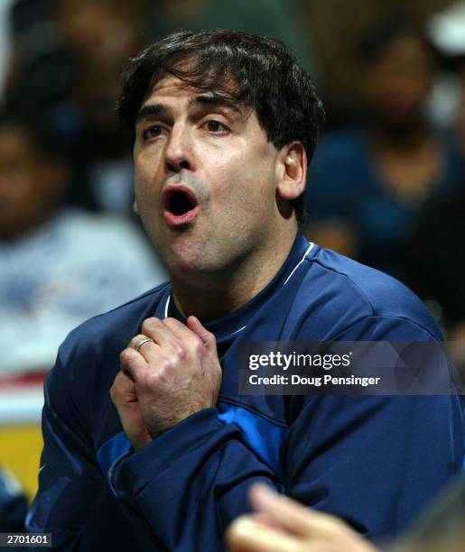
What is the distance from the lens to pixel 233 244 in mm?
3922

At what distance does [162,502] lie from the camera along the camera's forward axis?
11.2ft

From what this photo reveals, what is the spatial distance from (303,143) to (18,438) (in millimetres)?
2738

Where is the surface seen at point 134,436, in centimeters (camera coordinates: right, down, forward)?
(-17, 28, 364)

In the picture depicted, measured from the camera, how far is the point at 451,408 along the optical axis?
352cm

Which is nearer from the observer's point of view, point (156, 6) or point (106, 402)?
point (106, 402)

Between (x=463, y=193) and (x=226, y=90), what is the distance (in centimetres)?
370

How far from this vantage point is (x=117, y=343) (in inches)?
163

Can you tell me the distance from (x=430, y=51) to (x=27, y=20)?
1774mm

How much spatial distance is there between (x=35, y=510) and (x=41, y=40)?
5074mm

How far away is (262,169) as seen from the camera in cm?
397

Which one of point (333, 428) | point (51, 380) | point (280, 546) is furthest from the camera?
point (51, 380)

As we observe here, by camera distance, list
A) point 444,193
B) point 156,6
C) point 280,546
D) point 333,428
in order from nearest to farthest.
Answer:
1. point 280,546
2. point 333,428
3. point 444,193
4. point 156,6

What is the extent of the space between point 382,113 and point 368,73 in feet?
0.88

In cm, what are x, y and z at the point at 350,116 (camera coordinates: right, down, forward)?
(50, -67, 877)

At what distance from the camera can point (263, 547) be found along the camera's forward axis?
1854 mm

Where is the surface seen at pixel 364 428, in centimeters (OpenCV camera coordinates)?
(22, 25, 344)

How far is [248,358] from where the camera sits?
3783mm

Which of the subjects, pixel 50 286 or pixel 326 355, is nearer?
pixel 326 355

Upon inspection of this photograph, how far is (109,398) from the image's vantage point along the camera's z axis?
3.99 m

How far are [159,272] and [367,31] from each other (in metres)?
1.78

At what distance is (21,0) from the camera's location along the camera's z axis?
9.14 m
